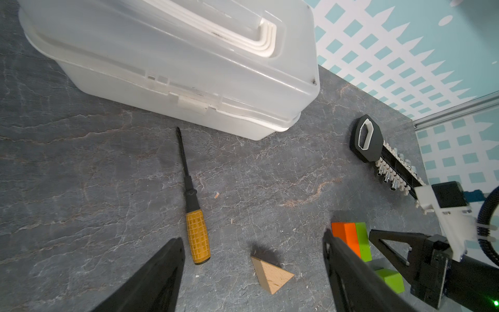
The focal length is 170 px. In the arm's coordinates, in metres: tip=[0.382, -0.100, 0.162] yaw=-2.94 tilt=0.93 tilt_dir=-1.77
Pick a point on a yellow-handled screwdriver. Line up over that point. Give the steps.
Yellow-handled screwdriver: at (196, 235)
Going straight down, the gripper lands at: (199, 235)
Gap right in the image ≈ -0.004 m
Gap up in the image ≈ 0.001 m
Image right, in the arm's axes = (cos(yaw), sin(yaw)) = (cos(-2.94), sin(-2.94)) = (-0.980, -0.200)
Image up, in the arm's axes = (-sin(yaw), cos(yaw)) = (0.200, -0.980)
Move = gap right × image right + gap up × image up = -0.004 × (-0.980, -0.200) + 0.001 × (0.200, -0.980) = (0.004, 0.000) m
Target = tip + move = (0.382, -0.100) + (0.004, 0.000) = (0.386, -0.100) m
Length of the move = √(0.004² + 0.000²) = 0.004 m
Lined up before the move (within 0.02 m)? 0.004 < 0.02, so yes
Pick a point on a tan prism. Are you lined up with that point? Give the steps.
Tan prism: at (273, 274)
Going straight down, the gripper lands at: (199, 235)
Gap right in the image ≈ 0.094 m
Gap up in the image ≈ -0.045 m
Image right, in the arm's axes = (cos(yaw), sin(yaw)) = (cos(-2.94), sin(-2.94)) = (-0.980, -0.200)
Image up, in the arm's axes = (-sin(yaw), cos(yaw)) = (0.200, -0.980)
Move = gap right × image right + gap up × image up = 0.094 × (-0.980, -0.200) + (-0.045) × (0.200, -0.980) = (-0.101, 0.025) m
Target = tip + move = (0.382, -0.100) + (-0.101, 0.025) = (0.281, -0.075) m
Length of the move = √((-0.101)² + 0.025²) = 0.104 m
Lined up (within 0.02 m)? 0.104 ≥ 0.02, so no
